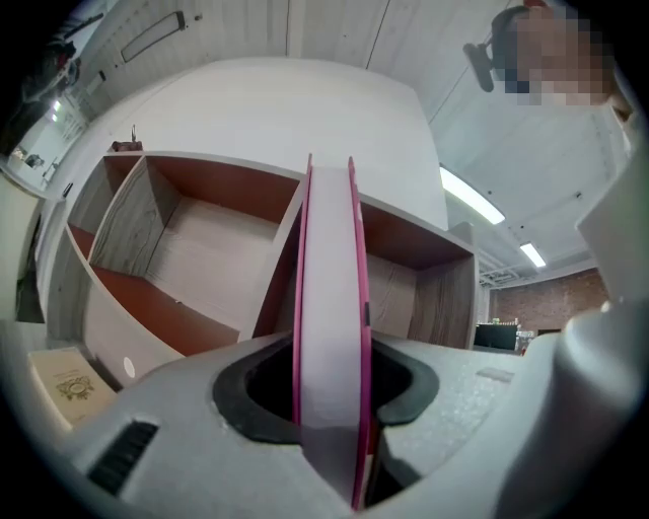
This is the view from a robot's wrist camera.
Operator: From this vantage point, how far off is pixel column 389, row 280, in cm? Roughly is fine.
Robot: I'd estimate 28 cm.
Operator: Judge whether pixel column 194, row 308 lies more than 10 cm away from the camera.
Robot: yes
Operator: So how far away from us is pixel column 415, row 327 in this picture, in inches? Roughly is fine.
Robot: That's 10 in.
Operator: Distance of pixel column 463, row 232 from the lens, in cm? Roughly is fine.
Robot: 19 cm, roughly.
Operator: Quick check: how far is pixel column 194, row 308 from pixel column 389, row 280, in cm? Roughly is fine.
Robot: Around 36 cm.
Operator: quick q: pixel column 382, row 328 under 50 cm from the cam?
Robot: yes
